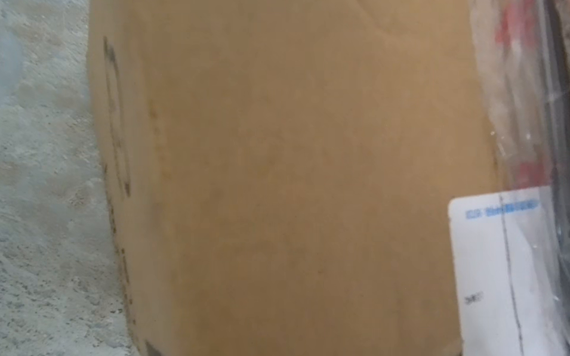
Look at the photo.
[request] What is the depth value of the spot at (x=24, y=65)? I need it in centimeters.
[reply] Depth: 16.9cm.
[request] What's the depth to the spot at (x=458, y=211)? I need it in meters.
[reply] That's 0.086m.
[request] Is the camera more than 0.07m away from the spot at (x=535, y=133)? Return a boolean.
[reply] true
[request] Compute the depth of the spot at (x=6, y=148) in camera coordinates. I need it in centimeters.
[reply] Depth: 16.1cm.
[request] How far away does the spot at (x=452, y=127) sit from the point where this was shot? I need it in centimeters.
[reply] Estimated at 9.0cm.
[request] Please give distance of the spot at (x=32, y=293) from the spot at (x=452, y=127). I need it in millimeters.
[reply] 154mm or so.
